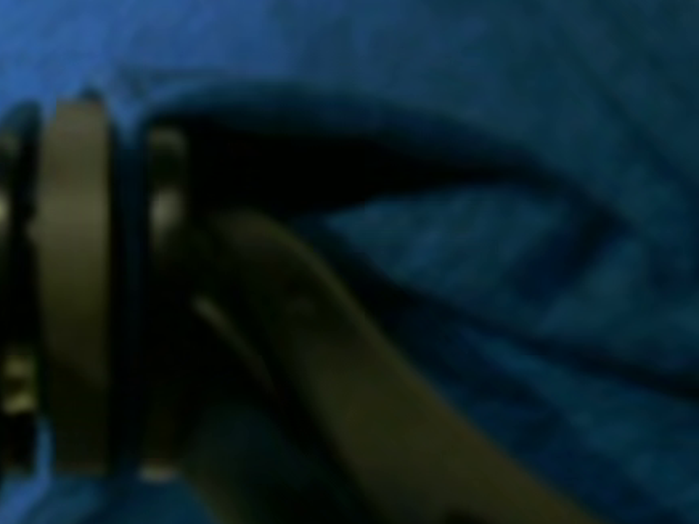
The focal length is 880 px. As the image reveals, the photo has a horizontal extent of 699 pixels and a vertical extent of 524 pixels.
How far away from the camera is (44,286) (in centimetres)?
8.9

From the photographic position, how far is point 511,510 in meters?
0.06

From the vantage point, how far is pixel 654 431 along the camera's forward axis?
154mm

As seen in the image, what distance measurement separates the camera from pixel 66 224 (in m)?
0.09

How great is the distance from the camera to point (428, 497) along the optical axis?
6.4 centimetres
